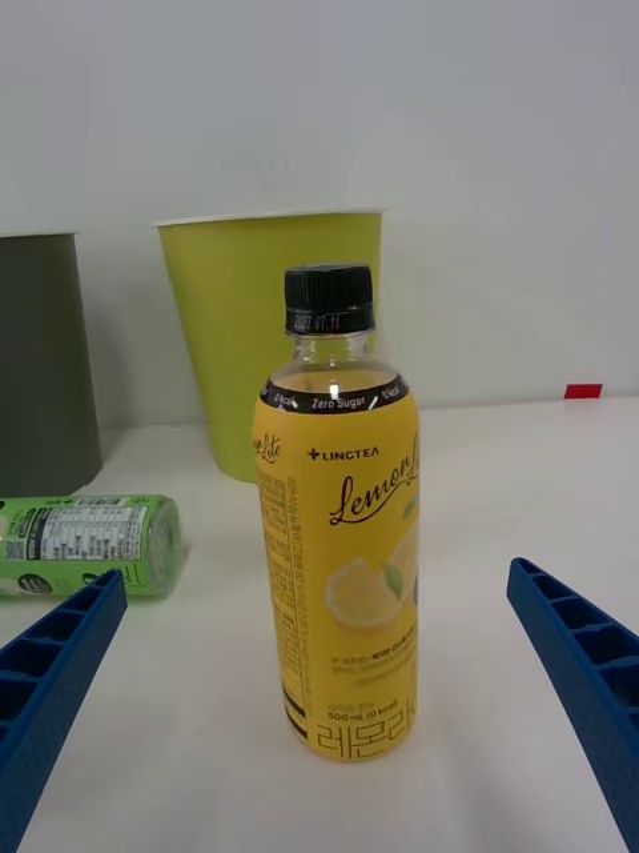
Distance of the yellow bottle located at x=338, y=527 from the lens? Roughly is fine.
It's roughly 0.18 m from the lens.
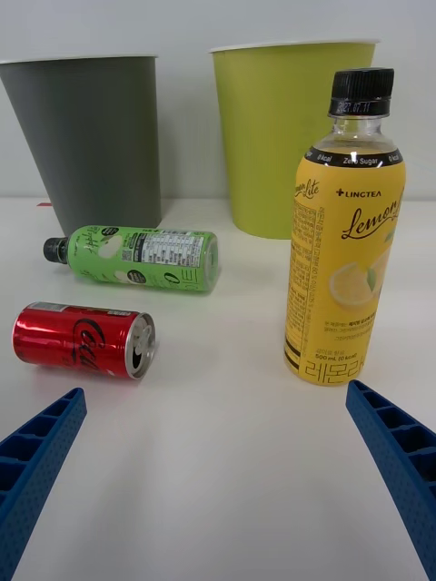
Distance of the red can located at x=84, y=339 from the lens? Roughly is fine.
It's roughly 0.27 m from the lens.
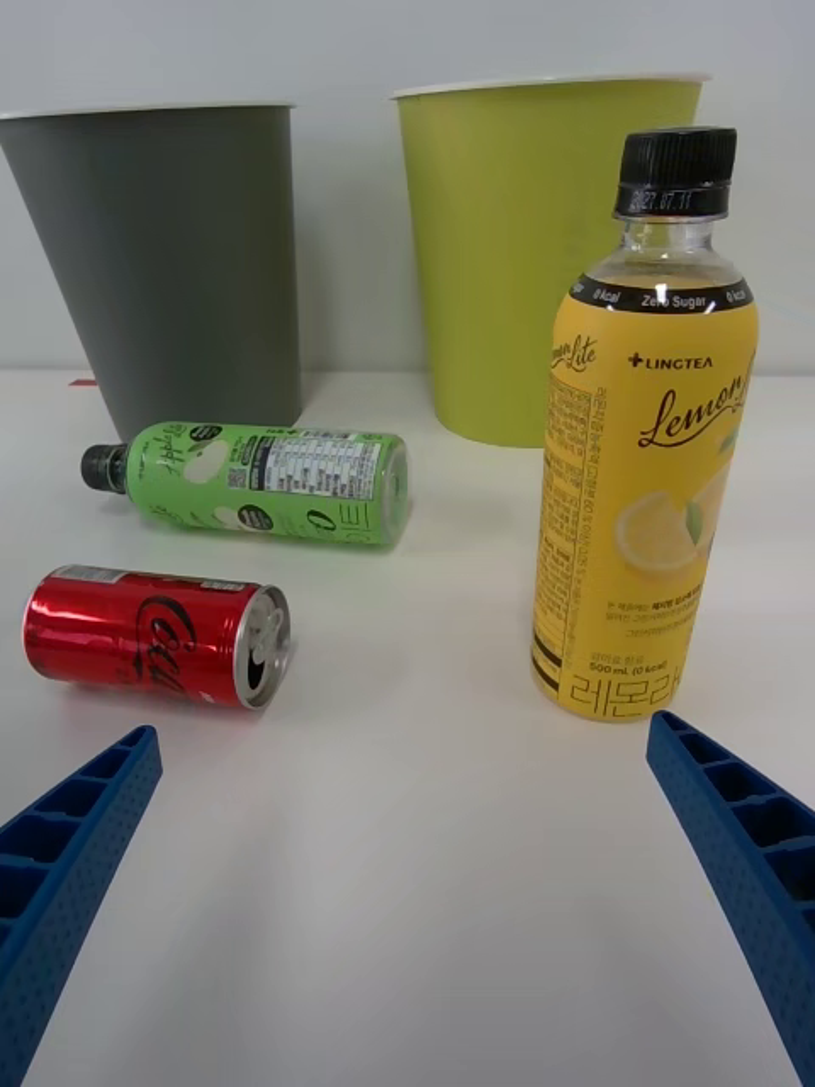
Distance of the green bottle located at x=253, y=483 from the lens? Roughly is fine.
It's roughly 0.37 m from the lens.
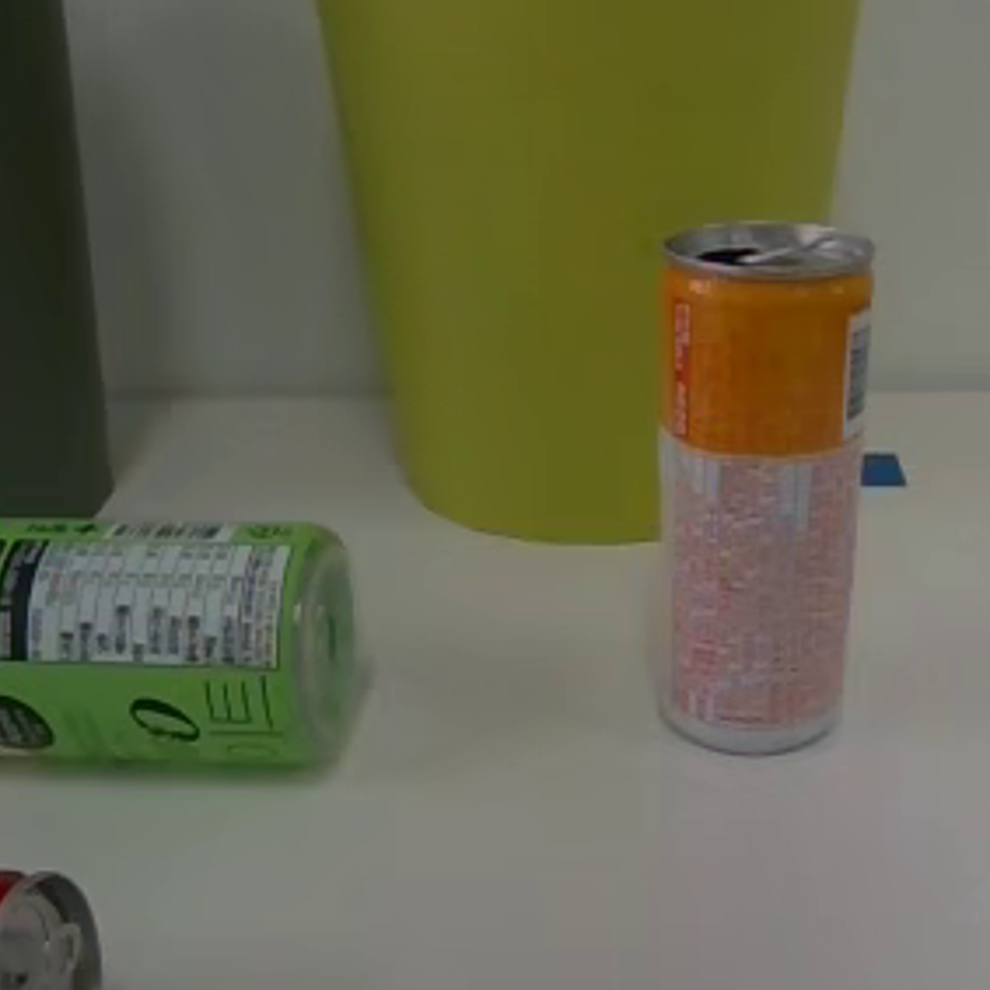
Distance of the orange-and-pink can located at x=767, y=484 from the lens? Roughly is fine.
It's roughly 0.34 m from the lens.
